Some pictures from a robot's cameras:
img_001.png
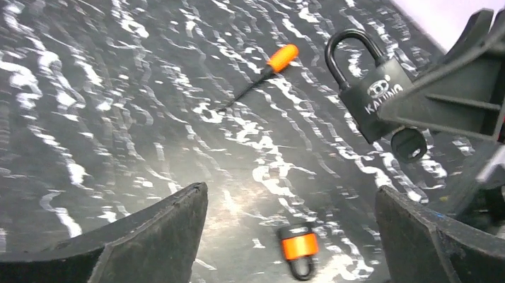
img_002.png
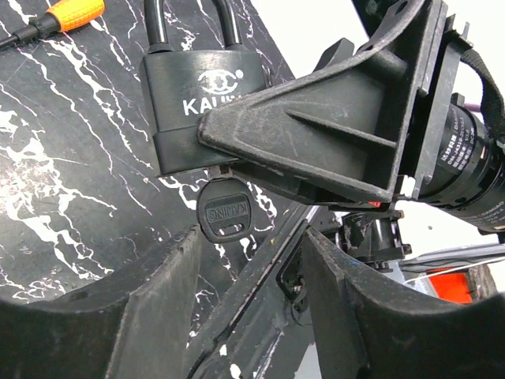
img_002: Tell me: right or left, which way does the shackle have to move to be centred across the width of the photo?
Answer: Right.
